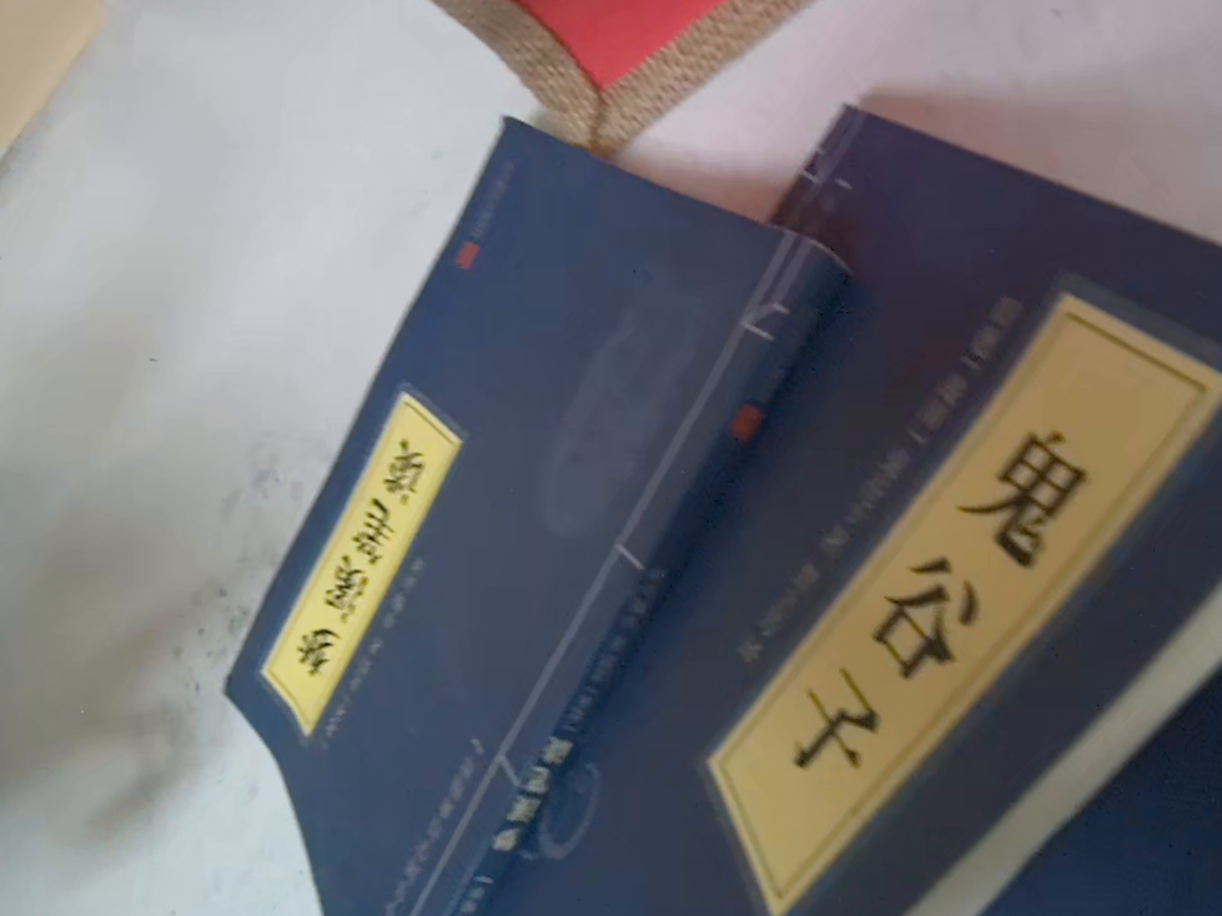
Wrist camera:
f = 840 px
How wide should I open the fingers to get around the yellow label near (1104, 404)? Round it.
Maybe 3 centimeters.
